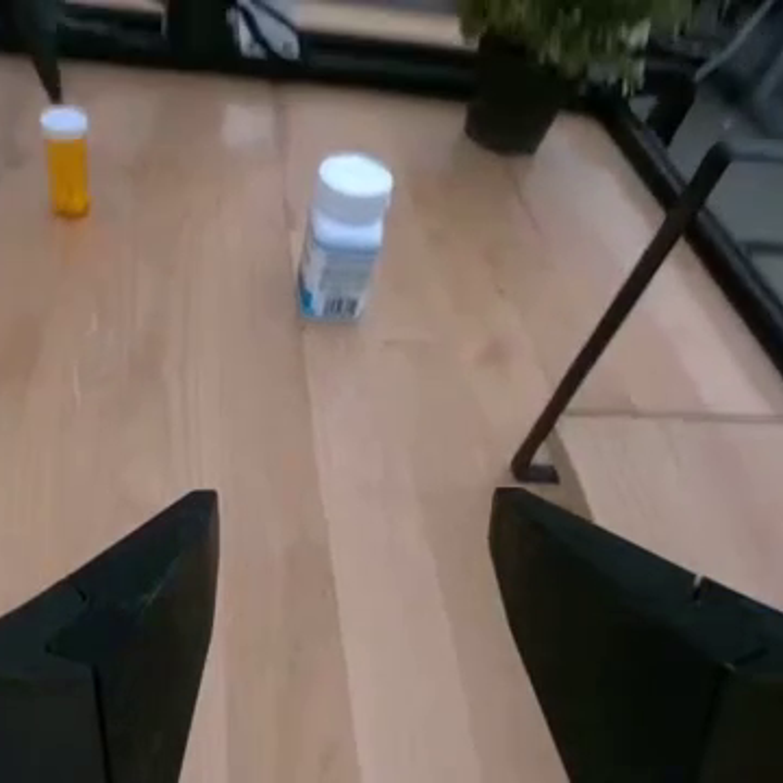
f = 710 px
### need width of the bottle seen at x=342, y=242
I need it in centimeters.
Approximately 3.9 cm.

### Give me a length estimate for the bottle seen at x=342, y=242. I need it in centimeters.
It's about 8.8 cm long.

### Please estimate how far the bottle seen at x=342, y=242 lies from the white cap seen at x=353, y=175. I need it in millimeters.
approx 34 mm

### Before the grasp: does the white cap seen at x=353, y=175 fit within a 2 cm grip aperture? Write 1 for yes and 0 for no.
0

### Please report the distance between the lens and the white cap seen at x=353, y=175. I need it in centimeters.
Close to 36.0 cm.

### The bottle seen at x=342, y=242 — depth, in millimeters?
365 mm from the camera.

